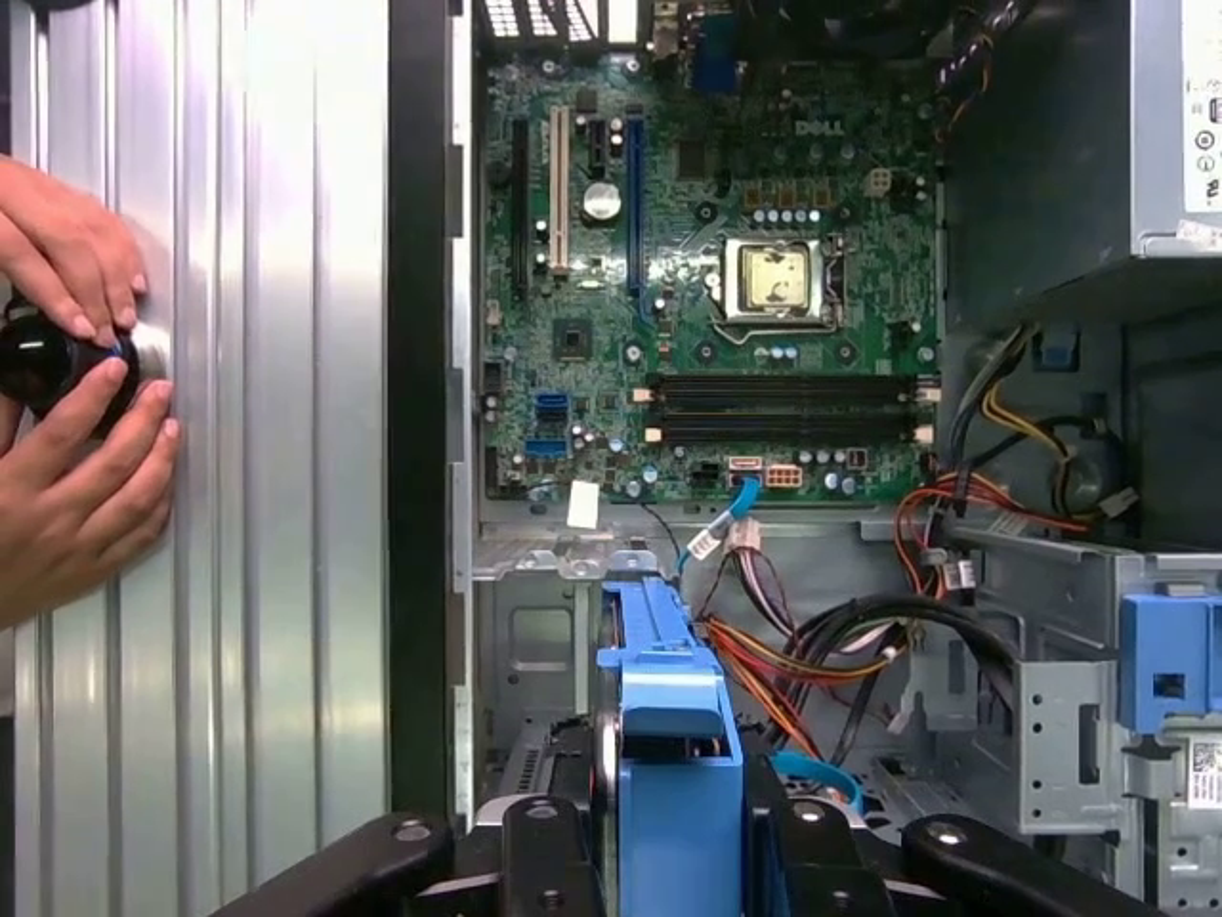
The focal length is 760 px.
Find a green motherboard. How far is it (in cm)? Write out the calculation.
Pixel: (711, 285)
Opposite edges: (483, 277), (934, 284)
Size in the image = sqrt((934 - 483)^2 + (284 - 277)^2) = 451 px
Real size ≈ 24.4 cm
Depth = focal length * real size / size in the image = 760 * 24.4 / 451 = 41.1 cm
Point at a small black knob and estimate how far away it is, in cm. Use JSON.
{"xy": [44, 362], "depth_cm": 38.2}
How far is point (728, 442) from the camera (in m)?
0.404
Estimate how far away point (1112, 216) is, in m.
0.275
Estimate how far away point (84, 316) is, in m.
0.382
